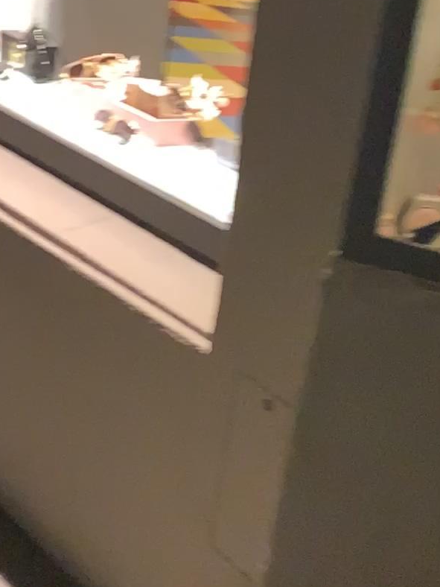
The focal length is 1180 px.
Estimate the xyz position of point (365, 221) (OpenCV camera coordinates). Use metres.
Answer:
(0.16, -0.08, 1.31)

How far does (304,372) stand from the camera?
1230 mm

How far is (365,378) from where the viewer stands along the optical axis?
3.91 feet

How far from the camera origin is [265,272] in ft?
5.13

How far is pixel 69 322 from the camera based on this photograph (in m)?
1.97

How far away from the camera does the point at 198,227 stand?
6.23ft

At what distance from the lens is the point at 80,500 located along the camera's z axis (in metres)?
2.02

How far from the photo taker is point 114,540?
6.34 ft

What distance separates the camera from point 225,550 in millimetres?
1718

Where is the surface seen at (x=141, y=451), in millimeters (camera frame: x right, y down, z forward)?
(-120, 243, 1837)

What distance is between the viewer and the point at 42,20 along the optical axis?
10.0 feet

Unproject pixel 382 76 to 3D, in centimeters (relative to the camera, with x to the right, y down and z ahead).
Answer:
(17, -23, 123)
